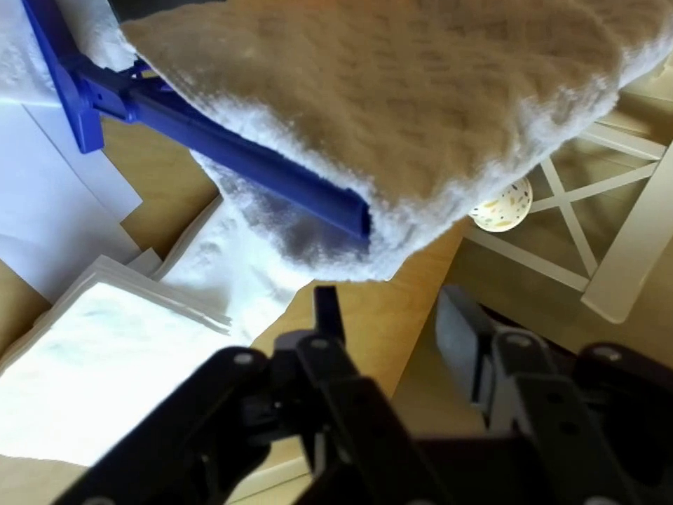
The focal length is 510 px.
How far off is the blue rack at pixel <247, 158> from whoever took this picture? Report lengths in cm. No need to be exact. Return JSON. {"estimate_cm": 19}
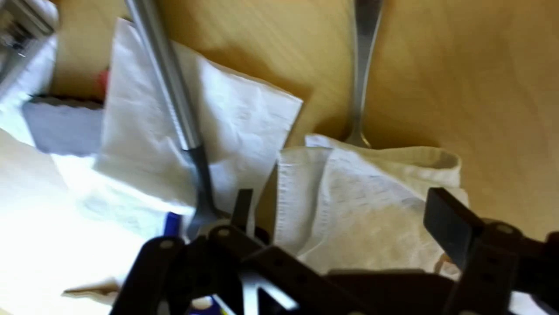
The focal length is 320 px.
How far off is the surface at <391, 148> from whoever took this picture? Report lengths in cm. No need to be exact. Return JSON. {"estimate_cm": 28}
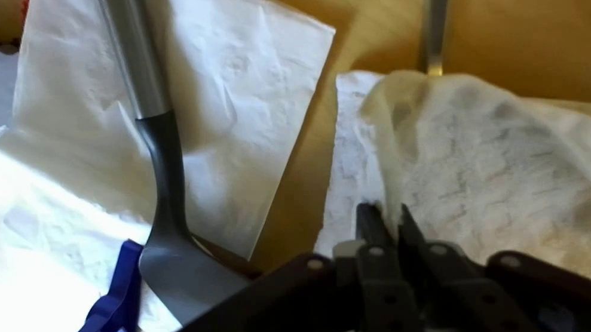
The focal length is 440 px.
How far off is the surface at <299, 52> from whoever took this picture? Report lengths in cm. No need to be exact. Return JSON. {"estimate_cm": 22}
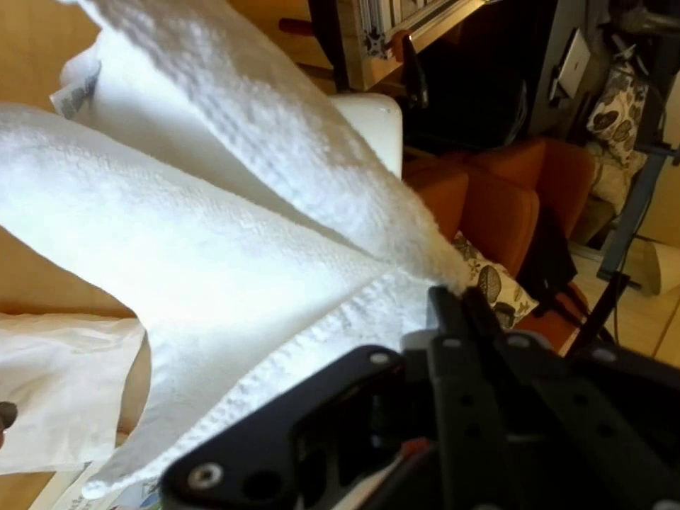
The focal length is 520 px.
How far off is the surface at <449, 380> from whoever took this picture? Report lengths in cm. No need to be exact. Return JSON. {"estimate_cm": 10}
